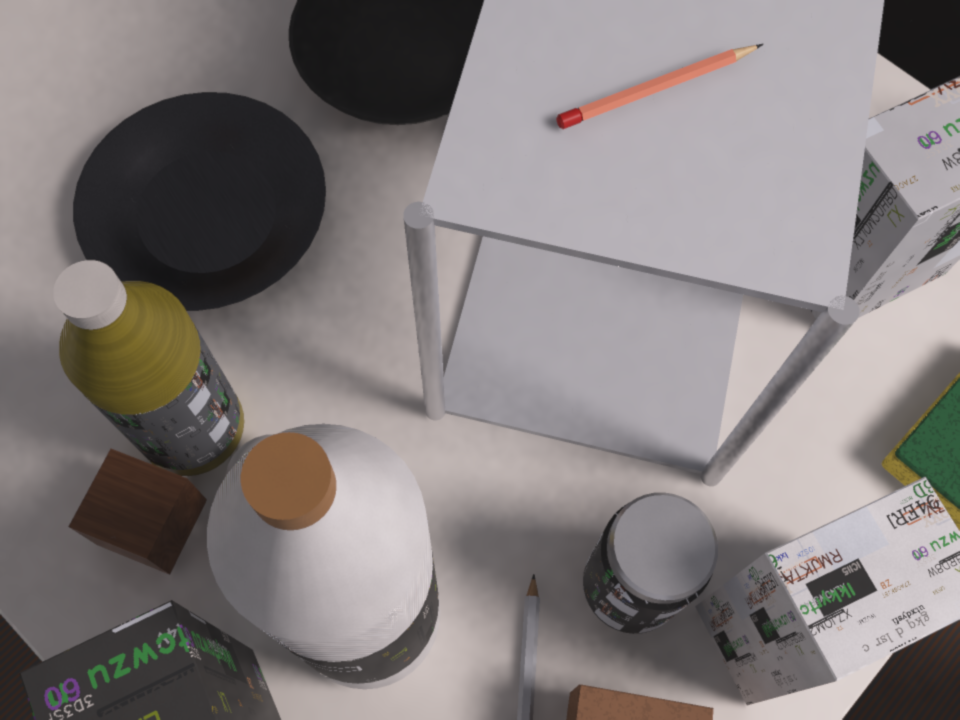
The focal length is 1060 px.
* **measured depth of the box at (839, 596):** 484 mm.
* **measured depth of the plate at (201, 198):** 740 mm.
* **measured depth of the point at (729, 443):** 600 mm.
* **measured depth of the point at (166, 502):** 612 mm.
